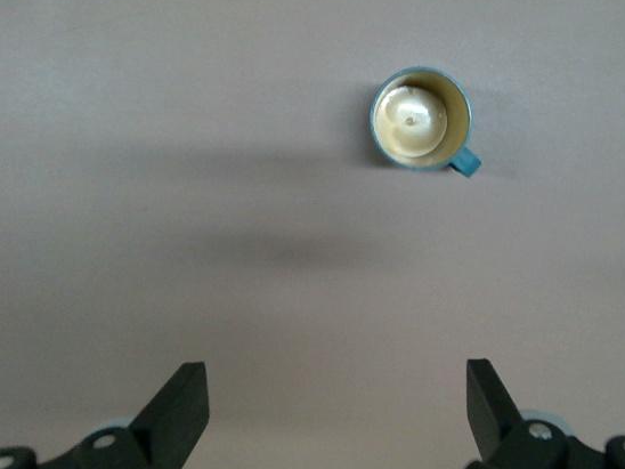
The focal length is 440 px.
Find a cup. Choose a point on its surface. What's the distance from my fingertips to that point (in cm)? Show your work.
Where the fingertips would meet: pixel (338, 366), depth ≈ 16.4 cm
Cup: pixel (422, 110), depth ≈ 44.1 cm
Ahead = object depth − fingertip depth = 44.1 − 16.4 = 27.7 cm
Right of the fingertips ≈ 6.6 cm
Down from the fingertips ≈ -15.6 cm
Straight-line distance = √(ahead² + right² + down²) = √(27.7² + 6.6² + (-15.6)²) = 32.5 cm
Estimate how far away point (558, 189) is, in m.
0.453
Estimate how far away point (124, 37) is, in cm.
43.7
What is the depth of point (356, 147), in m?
0.451
